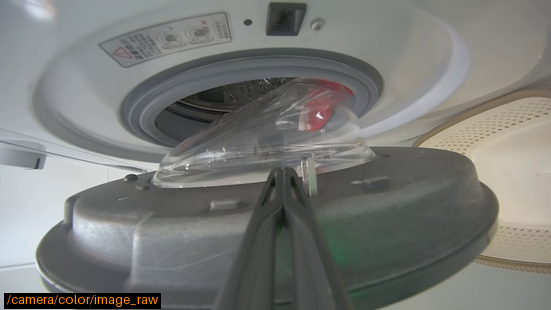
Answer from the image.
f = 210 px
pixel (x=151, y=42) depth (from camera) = 4.5 in
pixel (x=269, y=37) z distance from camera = 4.9 in
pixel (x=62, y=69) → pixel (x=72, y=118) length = 3.3 in
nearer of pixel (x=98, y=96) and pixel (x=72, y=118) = pixel (x=98, y=96)
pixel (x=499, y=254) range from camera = 13.5 in
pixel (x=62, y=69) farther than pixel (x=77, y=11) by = 1.3 in
